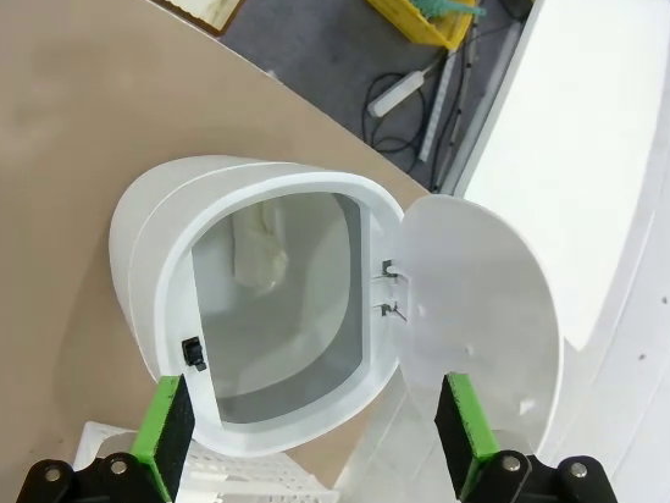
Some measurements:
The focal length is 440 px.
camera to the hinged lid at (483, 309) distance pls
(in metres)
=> 0.156 metres
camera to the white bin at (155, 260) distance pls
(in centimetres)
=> 15.8 centimetres
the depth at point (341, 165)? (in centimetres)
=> 34.8 centimetres
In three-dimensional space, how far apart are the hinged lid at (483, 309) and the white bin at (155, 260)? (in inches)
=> 4.9 inches
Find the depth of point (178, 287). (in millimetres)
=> 160 millimetres
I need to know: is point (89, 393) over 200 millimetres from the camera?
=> yep
